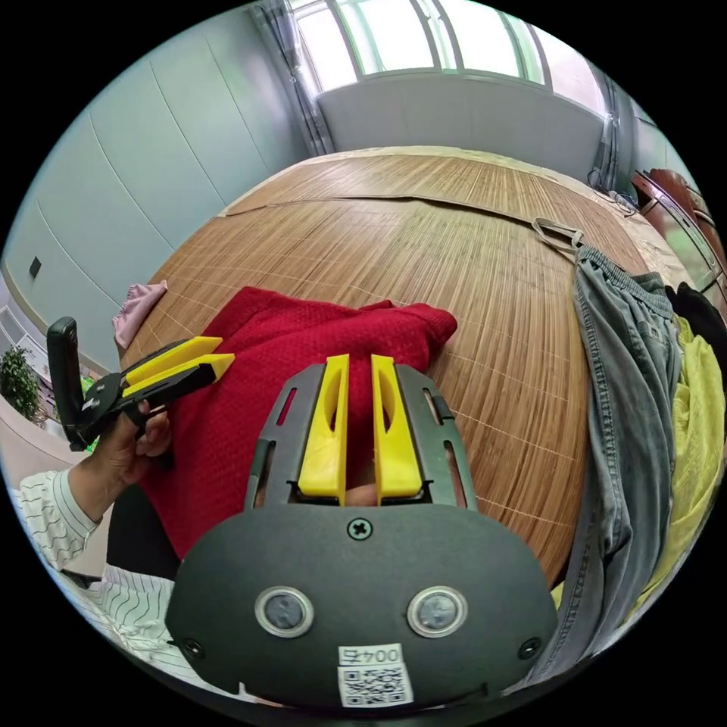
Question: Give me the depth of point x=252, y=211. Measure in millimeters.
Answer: 649

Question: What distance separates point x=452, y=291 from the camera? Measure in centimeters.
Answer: 28.1

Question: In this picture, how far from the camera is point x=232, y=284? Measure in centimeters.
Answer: 40.7

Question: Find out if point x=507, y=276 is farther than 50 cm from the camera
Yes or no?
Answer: no

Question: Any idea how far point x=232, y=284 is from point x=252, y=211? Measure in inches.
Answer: 20.8

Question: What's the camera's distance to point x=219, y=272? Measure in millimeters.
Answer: 456

